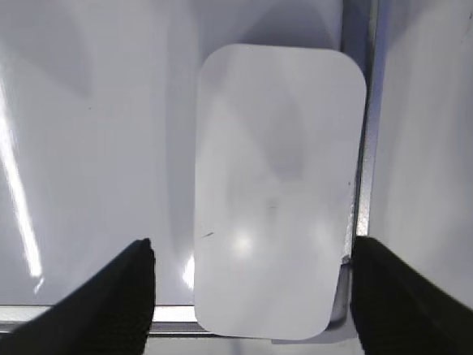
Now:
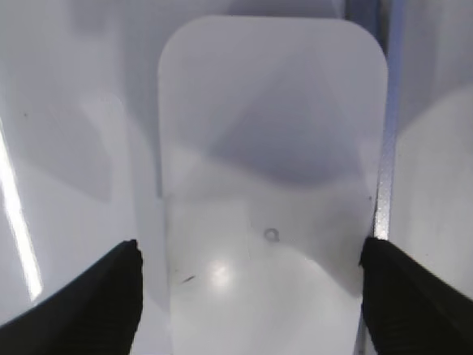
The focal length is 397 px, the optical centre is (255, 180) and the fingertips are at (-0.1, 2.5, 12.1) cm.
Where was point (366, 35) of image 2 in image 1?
[353, 65]
